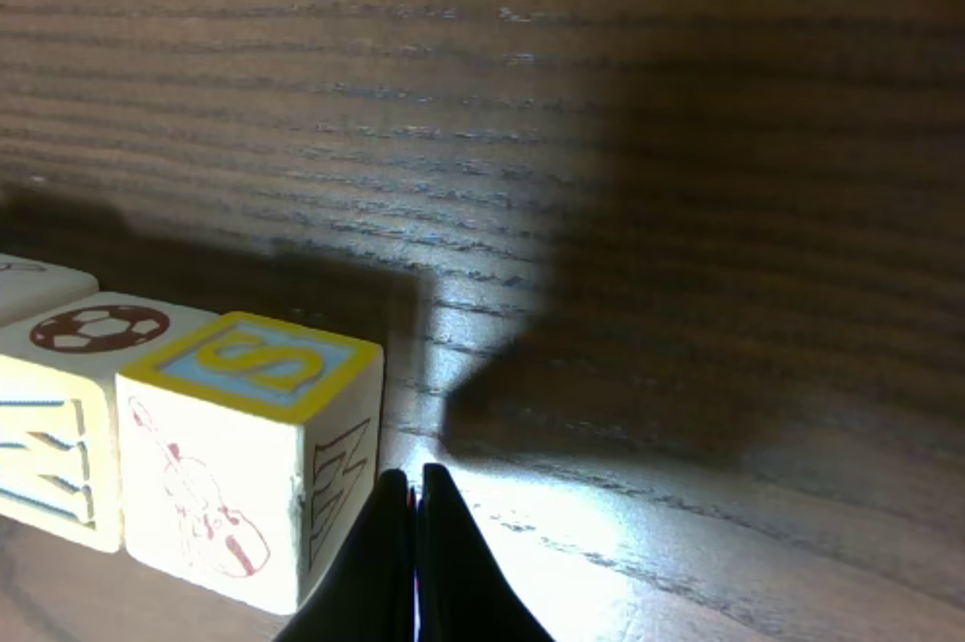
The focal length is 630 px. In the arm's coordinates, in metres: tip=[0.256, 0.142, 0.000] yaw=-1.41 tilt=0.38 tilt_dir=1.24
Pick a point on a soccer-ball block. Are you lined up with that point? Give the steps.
Soccer-ball block: pixel (39, 368)
Spot straight below the gripper: (429, 474)
Error right in the image ≈ -0.049 m
Error up in the image ≈ 0.024 m
Image right, in the arm's axes = (cos(yaw), sin(yaw)) = (cos(-1.41), sin(-1.41)) = (0.160, -0.987)
Image up, in the arm's axes = (-sin(yaw), cos(yaw)) = (0.987, 0.160)
Move = error right × image right + error up × image up = -0.049 × (0.160, -0.987) + 0.024 × (0.987, 0.160) = (0.016, 0.052) m
Target = tip + move = (0.256, 0.142) + (0.016, 0.052) = (0.272, 0.194) m
Length of the move = √(0.016² + 0.052²) = 0.054 m
Lined up (within 0.02 m)? 0.054 ≥ 0.02, so no
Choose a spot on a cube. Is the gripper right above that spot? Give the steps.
Cube: pixel (250, 399)
Spot straight below the gripper: (429, 474)
Error right in the image ≈ -0.016 m
Error up in the image ≈ 0.024 m
Image right, in the arm's axes = (cos(yaw), sin(yaw)) = (cos(-1.41), sin(-1.41)) = (0.160, -0.987)
Image up, in the arm's axes = (-sin(yaw), cos(yaw)) = (0.987, 0.160)
Move = error right × image right + error up × image up = -0.016 × (0.160, -0.987) + 0.024 × (0.987, 0.160) = (0.021, 0.020) m
Target = tip + move = (0.256, 0.142) + (0.021, 0.020) = (0.277, 0.162) m
Length of the move = √(0.021² + 0.020²) = 0.029 m
Lined up (within 0.02 m)? 0.029 ≥ 0.02, so no
